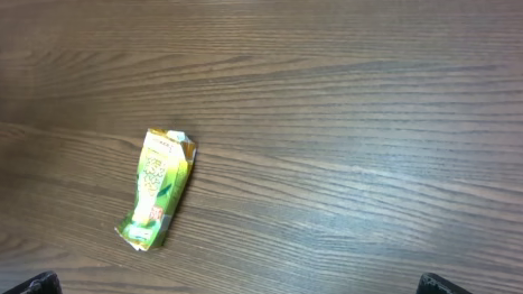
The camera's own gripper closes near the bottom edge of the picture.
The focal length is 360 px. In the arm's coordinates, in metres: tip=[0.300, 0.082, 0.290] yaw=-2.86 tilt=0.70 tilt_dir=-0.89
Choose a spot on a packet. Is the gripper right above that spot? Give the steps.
Packet: pixel (168, 147)
Going straight down, the gripper lands at: (326, 250)
Offset right in the picture ≈ -0.170 m
Offset up in the picture ≈ 0.113 m
Picture right, in the arm's axes = (cos(yaw), sin(yaw)) = (cos(-2.86), sin(-2.86)) = (-0.961, -0.278)
Picture up, in the arm's axes = (-sin(yaw), cos(yaw)) = (0.278, -0.961)
Move = offset right * picture right + offset up * picture up = -0.170 * (-0.961, -0.278) + 0.113 * (0.278, -0.961) = (0.195, -0.061) m
Target = tip + move = (0.300, 0.082) + (0.195, -0.061) = (0.495, 0.021) m
Distance to move = sqrt(0.195^2 + (-0.061)^2) = 0.204 m
Lined up (within 0.02 m)? 0.204 >= 0.02, so no
